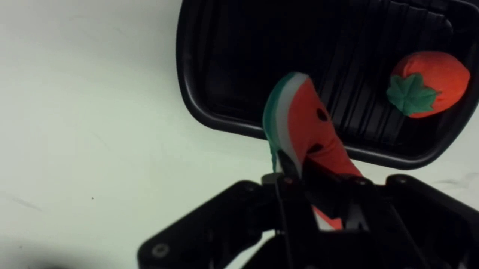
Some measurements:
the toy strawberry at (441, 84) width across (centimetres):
5
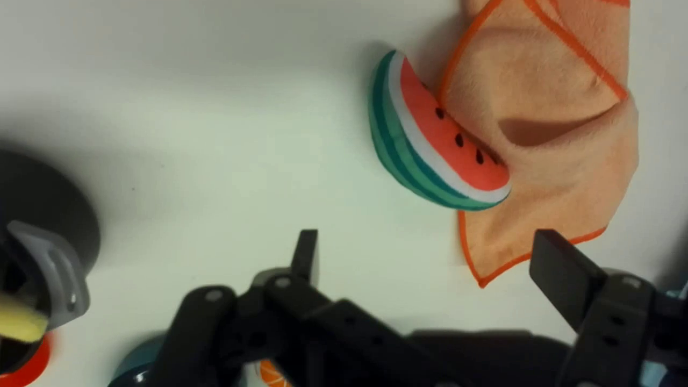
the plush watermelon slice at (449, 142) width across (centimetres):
5
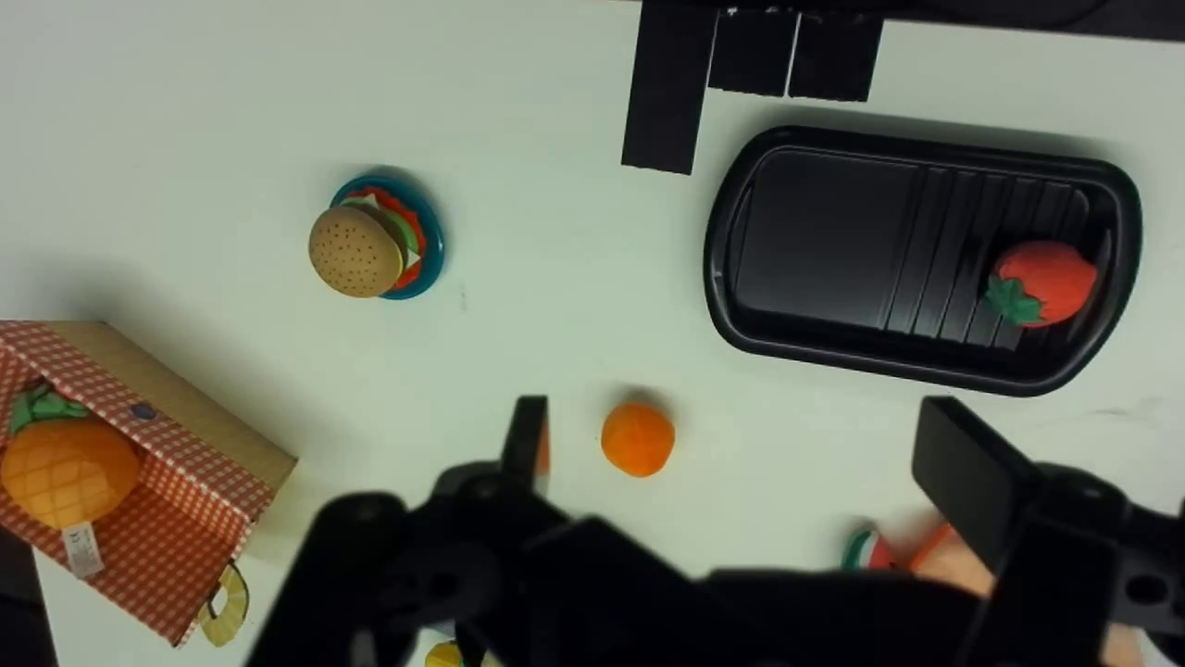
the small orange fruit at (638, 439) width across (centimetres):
5
